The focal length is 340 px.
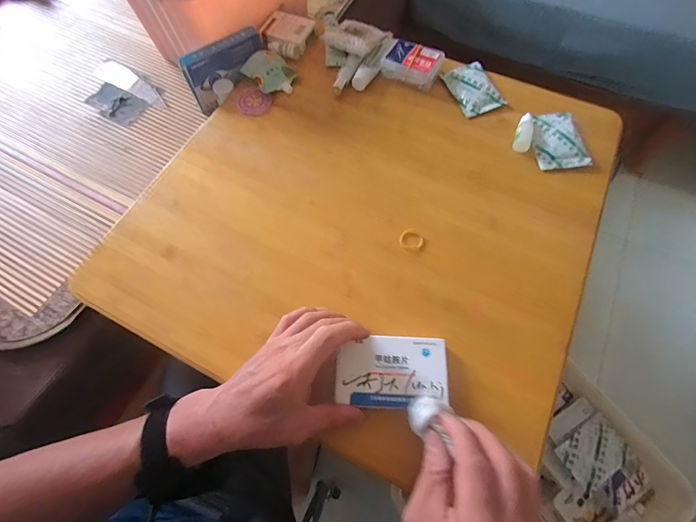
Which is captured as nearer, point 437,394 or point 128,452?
point 128,452

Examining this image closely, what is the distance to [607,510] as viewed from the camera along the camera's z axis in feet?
1.61

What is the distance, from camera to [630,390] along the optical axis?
104.9 cm

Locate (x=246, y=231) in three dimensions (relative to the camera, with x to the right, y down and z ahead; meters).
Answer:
(-0.132, -0.038, 0.437)

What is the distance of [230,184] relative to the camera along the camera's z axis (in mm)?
463

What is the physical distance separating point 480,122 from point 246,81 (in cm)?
37.5

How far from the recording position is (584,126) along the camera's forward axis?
50.2 cm

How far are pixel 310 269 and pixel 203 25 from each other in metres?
0.40

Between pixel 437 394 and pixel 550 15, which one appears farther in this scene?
pixel 550 15

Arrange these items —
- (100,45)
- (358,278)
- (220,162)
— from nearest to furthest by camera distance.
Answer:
(358,278) → (220,162) → (100,45)

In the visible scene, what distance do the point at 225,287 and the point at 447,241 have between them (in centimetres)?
28.4

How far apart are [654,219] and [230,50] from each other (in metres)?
1.41

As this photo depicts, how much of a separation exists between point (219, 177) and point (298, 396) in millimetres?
322

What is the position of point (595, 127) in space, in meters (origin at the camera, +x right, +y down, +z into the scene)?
(0.368, -0.200, 0.499)

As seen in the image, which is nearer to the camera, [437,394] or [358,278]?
[437,394]

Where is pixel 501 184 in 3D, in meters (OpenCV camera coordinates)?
(0.213, -0.105, 0.464)

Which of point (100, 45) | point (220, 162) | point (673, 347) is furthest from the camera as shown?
point (673, 347)

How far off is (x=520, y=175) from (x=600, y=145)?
13.2 cm

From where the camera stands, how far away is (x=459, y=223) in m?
0.44

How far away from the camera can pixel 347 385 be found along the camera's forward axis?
0.34m

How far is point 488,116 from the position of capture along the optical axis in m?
0.51

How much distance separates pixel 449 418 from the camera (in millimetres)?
292

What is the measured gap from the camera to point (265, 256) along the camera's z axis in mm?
425
